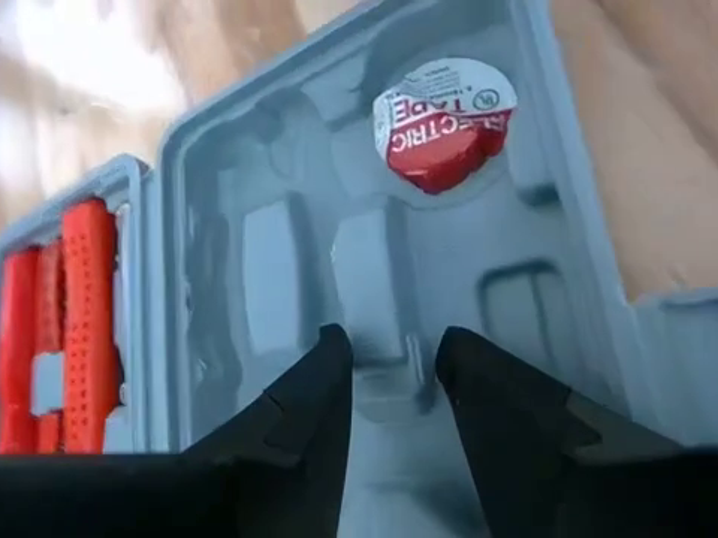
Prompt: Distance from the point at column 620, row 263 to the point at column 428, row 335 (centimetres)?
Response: 4.3 centimeters

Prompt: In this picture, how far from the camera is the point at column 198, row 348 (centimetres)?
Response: 14.4 centimeters

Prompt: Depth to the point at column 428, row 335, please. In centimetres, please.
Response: 11.0 centimeters

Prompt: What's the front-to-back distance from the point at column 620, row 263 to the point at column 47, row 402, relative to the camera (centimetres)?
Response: 8.0 centimeters

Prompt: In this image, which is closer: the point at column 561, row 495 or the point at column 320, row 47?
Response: The point at column 561, row 495

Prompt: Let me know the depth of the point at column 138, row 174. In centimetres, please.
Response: 15.8 centimeters

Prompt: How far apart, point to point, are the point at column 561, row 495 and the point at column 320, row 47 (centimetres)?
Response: 11.0 centimeters

